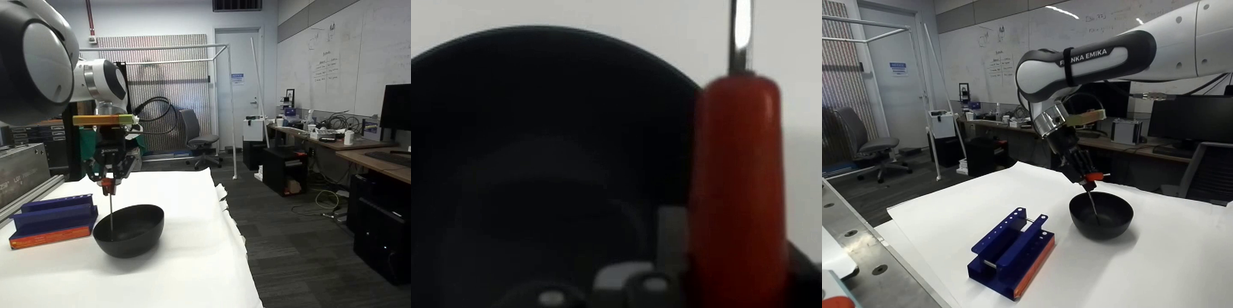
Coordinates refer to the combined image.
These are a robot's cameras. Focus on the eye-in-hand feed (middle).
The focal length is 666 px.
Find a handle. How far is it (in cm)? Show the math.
Pixel: (737, 180)
Edges: (687, 242), (785, 237)
Size in pixels = √((785 − 687)² + (242 − 237)²) = 98 px
True size ≈ 2.0 cm
Depth = focal length × true size / size in pixels = 666 × 2.0 / 98 = 13.6 cm
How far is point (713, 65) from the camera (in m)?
0.365
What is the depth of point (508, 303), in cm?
12.1
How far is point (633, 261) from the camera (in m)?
0.328
